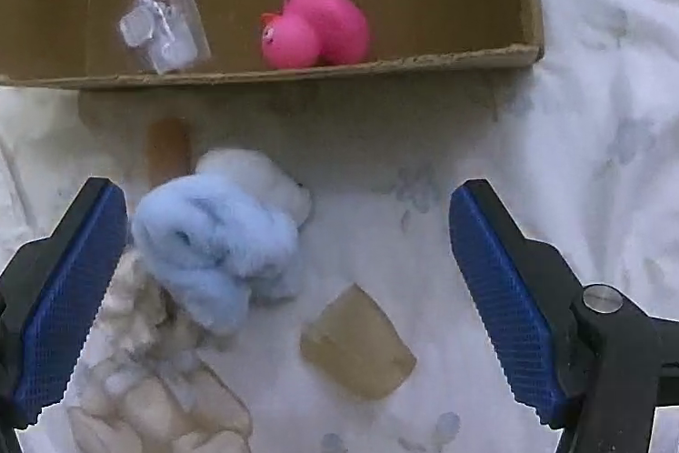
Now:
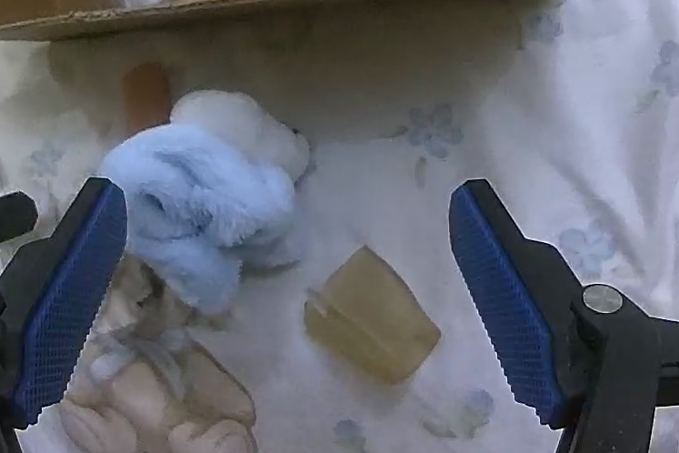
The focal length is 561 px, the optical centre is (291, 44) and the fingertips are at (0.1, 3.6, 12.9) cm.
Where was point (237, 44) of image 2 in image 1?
[252, 104]
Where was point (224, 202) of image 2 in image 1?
[240, 239]
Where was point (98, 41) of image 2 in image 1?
[126, 94]
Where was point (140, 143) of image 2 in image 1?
[173, 189]
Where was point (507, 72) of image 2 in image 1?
[483, 140]
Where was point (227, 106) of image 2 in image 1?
[245, 161]
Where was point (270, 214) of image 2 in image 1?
[277, 251]
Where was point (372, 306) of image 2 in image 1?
[358, 335]
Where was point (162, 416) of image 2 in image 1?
[168, 427]
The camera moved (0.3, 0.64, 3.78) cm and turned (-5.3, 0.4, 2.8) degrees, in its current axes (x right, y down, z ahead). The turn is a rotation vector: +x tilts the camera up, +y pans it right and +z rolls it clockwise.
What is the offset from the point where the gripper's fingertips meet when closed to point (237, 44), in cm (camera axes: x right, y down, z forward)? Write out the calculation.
Match in image 1: (252, 104)
Lens distortion: small
Corrected for the turn = (252, 104) rotated by (5.3, -0.4, -2.8) degrees = (250, 54)
Parallax in x = 250 - 237 = 13 px
Pixels from centre = 250 - 291 = -41 px
Depth = (focal length · move right - pixels from centre · move ahead) / parallax = (561 · 0.3 - (-41) · 3.78) / 13 = (168.3 - (-154.98)) / 13 = 323.28 / 13 = 24.9 cm
Right of the camera = (x - centre x) · depth / focal length = (237 - 291) · 24.9 / 561 = -2.4 cm
Down from the camera = (y - centre y) · depth / focal length = (44 - 44) · 24.9 / 561 = 0.0 cm
From the fingertips = (right, down, depth) - fingertips = (-2.4, 0.0, 24.9) - (0.1, 3.6, 12.9) = (-2.5, -3.6, 12.0) cm
Is that point where the fingertips would close? no
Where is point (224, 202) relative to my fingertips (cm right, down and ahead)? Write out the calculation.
Match in image 1: (240, 239)
Lens distortion: small
Corrected for the turn = (240, 239) rotated by (5.3, -0.4, -2.8) degrees = (246, 185)
Parallax in x = 246 - 224 = 22 px
Pixels from centre = 246 - 291 = -45 px
Depth = (focal length · move right - pixels from centre · move ahead) / parallax = (561 · 0.3 - (-45) · 3.78) / 22 = (168.3 - (-170.1)) / 22 = 338.4 / 22 = 15.4 cm
Right of the camera ≈ -1.9 cm
Down from the camera ≈ 4.5 cm
From the fingertips = (right, down, depth) - fingertips = (-1.9, 4.5, 15.4) - (0.1, 3.6, 12.9) = (-2.0, 0.9, 2.5) cm
Is that point where the fingertips would close? no
